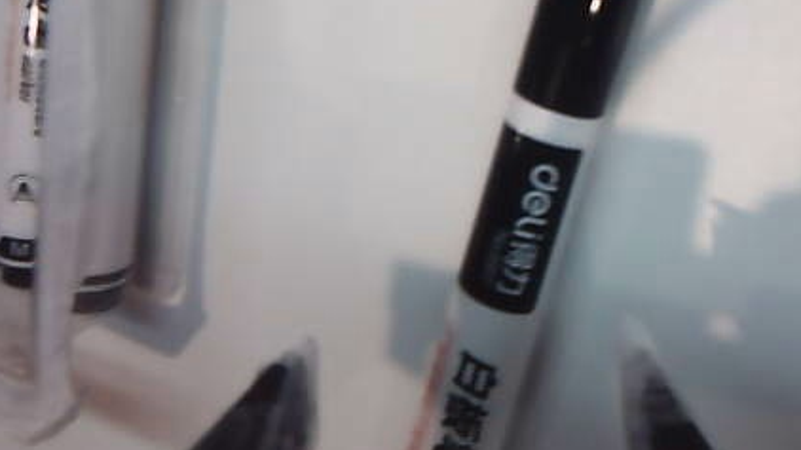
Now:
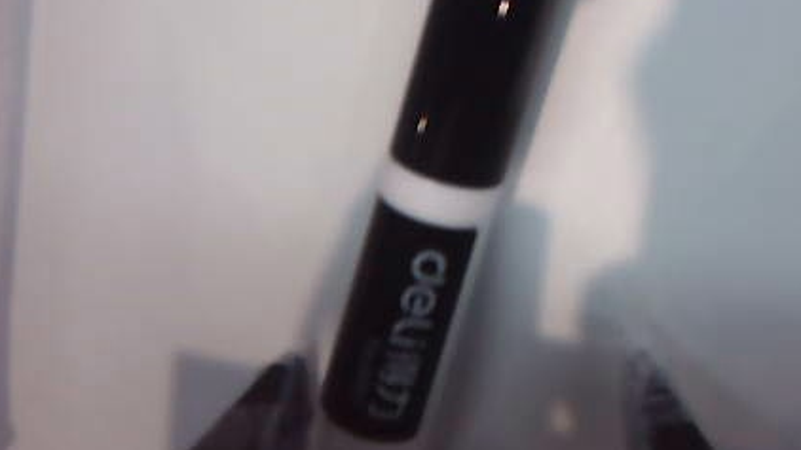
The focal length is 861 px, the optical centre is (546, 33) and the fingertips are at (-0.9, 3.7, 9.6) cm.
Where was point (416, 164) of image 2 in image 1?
[534, 97]
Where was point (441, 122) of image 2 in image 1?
[553, 66]
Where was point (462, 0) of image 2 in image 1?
out of view
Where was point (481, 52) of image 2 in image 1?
[584, 12]
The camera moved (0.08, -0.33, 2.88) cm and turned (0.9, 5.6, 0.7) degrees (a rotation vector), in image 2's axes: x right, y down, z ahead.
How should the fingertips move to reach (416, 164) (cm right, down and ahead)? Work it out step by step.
Same point in image 1: (534, 97)
Lens distortion: small
With the camera's turn undone = (534, 97) rotated by (-0.9, -5.6, -0.7) degrees = (450, 112)
Shift in y = 112 - 164 = -52 px
Pixels from centre = 112 - 33 = 79 px
Depth = (focal length * move down - pixels from centre * move ahead) / shift = (861 * (-0.33) - 79 * 2.88) / (-52) = (-284.13 - 227.52) / (-52) = -511.65 / (-52) = 9.8 cm
Right of the camera = (x - centre x) * depth / focal length = (416 - 546) * 9.8 / 861 = -1.5 cm
Down from the camera = (y - centre y) * depth / focal length = (164 - 33) * 9.8 / 861 = 1.5 cm
From the fingertips = (right, down, depth) - fingertips = (-1.5, 1.5, 9.8) - (-0.9, 3.7, 9.6) = (-0.6, -2.2, 0.2) cm
Between the fingers? maybe
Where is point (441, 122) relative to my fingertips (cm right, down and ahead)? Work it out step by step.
Same point in image 1: (553, 66)
Lens distortion: small
With the camera's turn undone = (553, 66) rotated by (-0.9, -5.6, -0.7) degrees = (469, 80)
Shift in y = 80 - 122 = -42 px
Pixels from centre = 80 - 33 = 47 px
Depth = (focal length * move down - pixels from centre * move ahead) / shift = (861 * (-0.33) - 47 * 2.88) / (-42) = (-284.13 - 135.36) / (-42) = -419.49 / (-42) = 10.0 cm
Right of the camera = (x - centre x) * depth / focal length = (441 - 546) * 10.0 / 861 = -1.2 cm
Down from the camera = (y - centre y) * depth / focal length = (122 - 33) * 10.0 / 861 = 1.0 cm
From the fingertips = (right, down, depth) - fingertips = (-1.2, 1.0, 10.0) - (-0.9, 3.7, 9.6) = (-0.3, -2.7, 0.4) cm
Between the fingers? no
